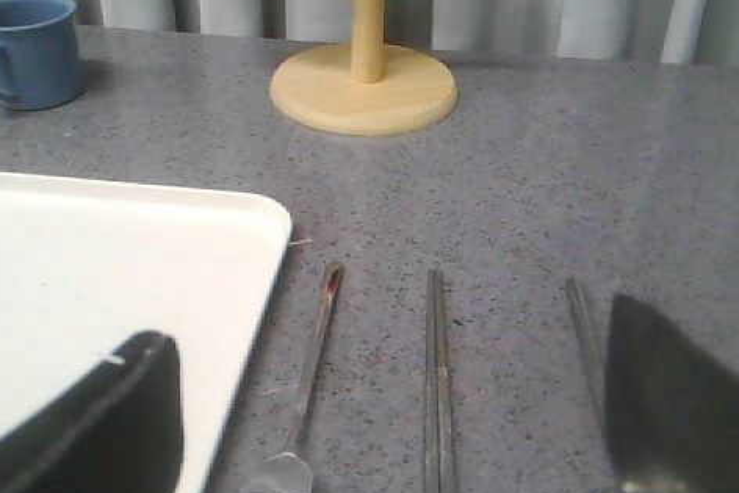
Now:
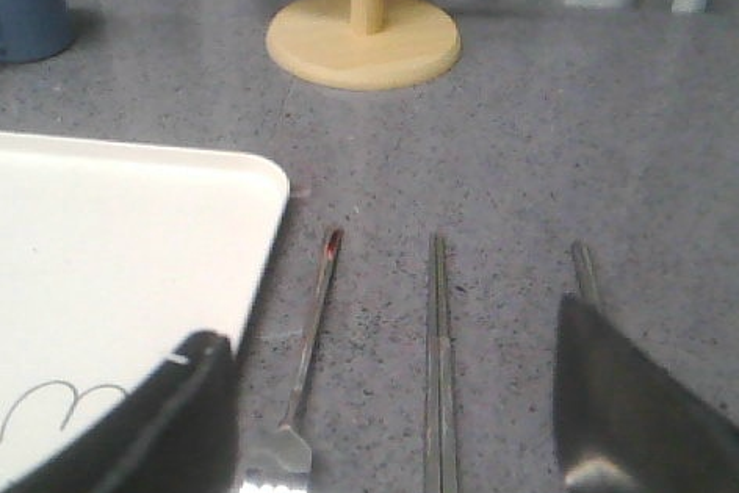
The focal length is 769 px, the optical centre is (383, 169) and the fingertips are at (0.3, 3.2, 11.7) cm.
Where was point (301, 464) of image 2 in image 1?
[302, 487]
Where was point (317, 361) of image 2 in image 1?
[319, 391]
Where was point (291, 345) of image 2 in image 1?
[293, 375]
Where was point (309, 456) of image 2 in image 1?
[310, 480]
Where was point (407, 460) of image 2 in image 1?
[406, 485]
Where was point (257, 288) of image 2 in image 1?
[260, 322]
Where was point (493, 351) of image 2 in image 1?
[491, 381]
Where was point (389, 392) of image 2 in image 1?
[388, 420]
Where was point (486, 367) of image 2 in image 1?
[483, 396]
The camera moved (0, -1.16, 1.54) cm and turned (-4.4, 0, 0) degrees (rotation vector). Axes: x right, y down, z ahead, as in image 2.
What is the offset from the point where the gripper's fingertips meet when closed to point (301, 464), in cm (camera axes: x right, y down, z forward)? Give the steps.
Same point in image 1: (302, 487)
Lens distortion: small
Without the rotation = (302, 487) rotated by (4.4, 0, 0) degrees = (304, 420)
Shift in y = 420 - 464 = -44 px
Pixels from centre = 420 - 169 = 251 px
Depth = (focal length * move down - pixels from centre * move ahead) / shift = (769 * (-1.16) - 251 * 1.54) / (-44) = (-892.04 - 386.54) / (-44) = -1278.58 / (-44) = 29.1 cm
Right of the camera = (x - centre x) * depth / focal length = (301 - 383) * 29.1 / 769 = -3.1 cm
Down from the camera = (y - centre y) * depth / focal length = (464 - 169) * 29.1 / 769 = 11.2 cm
Offset = (right, down, depth) - fingertips = (-3.1, 11.2, 29.1) - (0.3, 3.2, 11.7) = (-3.4, 8.0, 17.4) cm
Between the fingers? no
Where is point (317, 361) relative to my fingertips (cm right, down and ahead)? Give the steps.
Same point in image 1: (319, 391)
Lens distortion: small
Without the rotation = (319, 391) rotated by (4.4, 0, 0) degrees = (320, 328)
Shift in y = 328 - 361 = -33 px
Pixels from centre = 328 - 169 = 159 px
Depth = (focal length * move down - pixels from centre * move ahead) / shift = (769 * (-1.16) - 159 * 1.54) / (-33) = (-892.04 - 244.86) / (-33) = -1136.9 / (-33) = 34.5 cm
Right of the camera = (x - centre x) * depth / focal length = (317 - 383) * 34.5 / 769 = -3.0 cm
Down from the camera = (y - centre y) * depth / focal length = (361 - 169) * 34.5 / 769 = 8.6 cm
Offset = (right, down, depth) - fingertips = (-3.0, 8.6, 34.5) - (0.3, 3.2, 11.7) = (-3.3, 5.4, 22.8) cm
Between the fingers? no
